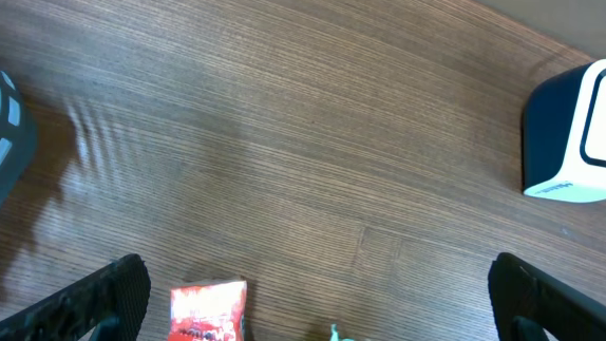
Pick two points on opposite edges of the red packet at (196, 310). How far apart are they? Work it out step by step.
Real span ≈ 4.8 cm
Edges: (171, 310), (243, 310)
Apparent span = 243 - 171 = 72 px
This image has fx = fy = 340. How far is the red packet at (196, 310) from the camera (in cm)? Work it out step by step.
Distance = focal length × real span / apparent span = 340 × 4.8 / 72 = 22.7 cm
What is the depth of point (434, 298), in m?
0.305
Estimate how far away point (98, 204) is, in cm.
26.3
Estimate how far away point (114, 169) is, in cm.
27.1
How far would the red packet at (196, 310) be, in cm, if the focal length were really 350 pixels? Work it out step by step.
Distance = focal length × real span / apparent span = 350 × 4.8 / 72 = 23.3 cm
